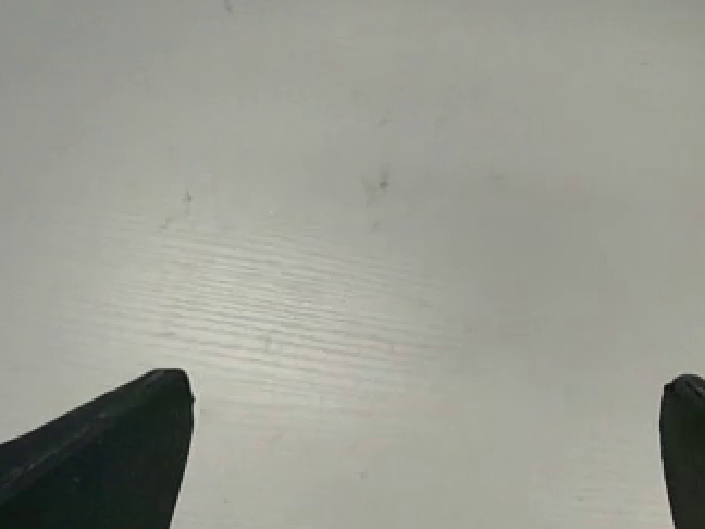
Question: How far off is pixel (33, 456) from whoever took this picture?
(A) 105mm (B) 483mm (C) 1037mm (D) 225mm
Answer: A

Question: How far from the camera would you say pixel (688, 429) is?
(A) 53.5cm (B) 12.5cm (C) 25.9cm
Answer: B

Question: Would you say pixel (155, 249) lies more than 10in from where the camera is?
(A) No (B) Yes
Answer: B

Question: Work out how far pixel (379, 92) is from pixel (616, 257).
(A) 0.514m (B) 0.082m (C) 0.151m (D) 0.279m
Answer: C

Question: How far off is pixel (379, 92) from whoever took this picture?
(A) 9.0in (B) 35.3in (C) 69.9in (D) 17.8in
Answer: D

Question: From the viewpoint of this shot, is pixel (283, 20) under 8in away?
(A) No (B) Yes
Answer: A

